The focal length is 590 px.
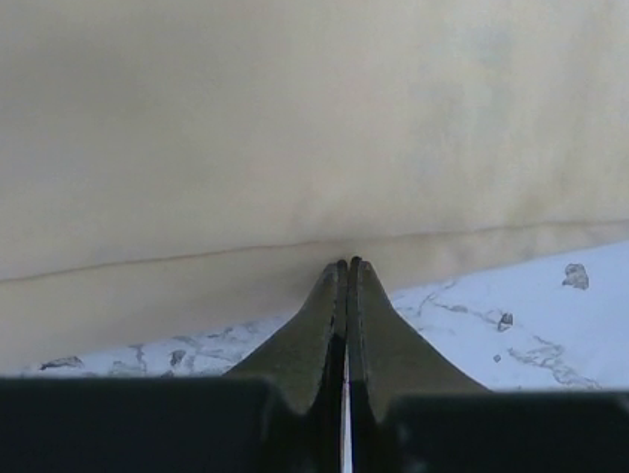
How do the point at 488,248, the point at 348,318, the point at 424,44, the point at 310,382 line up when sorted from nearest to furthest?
1. the point at 310,382
2. the point at 348,318
3. the point at 424,44
4. the point at 488,248

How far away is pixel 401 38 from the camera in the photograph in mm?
132

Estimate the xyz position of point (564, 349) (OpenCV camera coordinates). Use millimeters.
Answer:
(80, 36, 184)

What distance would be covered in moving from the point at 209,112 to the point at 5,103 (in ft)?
0.149

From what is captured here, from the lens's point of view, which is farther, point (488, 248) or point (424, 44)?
point (488, 248)

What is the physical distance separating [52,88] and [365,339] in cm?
9.3

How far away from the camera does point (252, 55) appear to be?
133 millimetres

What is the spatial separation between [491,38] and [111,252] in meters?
0.110

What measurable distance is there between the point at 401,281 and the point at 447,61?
63 mm

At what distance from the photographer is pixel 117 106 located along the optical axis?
13.7cm

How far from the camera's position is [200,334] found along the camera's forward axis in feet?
0.563

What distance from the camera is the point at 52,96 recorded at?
0.135 metres

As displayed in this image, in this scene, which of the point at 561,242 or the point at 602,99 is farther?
the point at 561,242

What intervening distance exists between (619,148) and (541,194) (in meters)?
0.023

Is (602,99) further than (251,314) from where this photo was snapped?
No

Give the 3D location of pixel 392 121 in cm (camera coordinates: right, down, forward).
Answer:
(1.9, -2.8, 14.1)

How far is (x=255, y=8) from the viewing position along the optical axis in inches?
5.01

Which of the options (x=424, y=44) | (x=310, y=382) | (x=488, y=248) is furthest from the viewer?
(x=488, y=248)

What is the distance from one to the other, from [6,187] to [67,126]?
0.075 feet

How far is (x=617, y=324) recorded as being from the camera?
180 mm

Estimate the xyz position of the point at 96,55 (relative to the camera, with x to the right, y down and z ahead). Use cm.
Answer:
(-4.9, -4.0, 13.1)

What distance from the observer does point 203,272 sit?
0.161 m

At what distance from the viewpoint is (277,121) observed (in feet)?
0.460
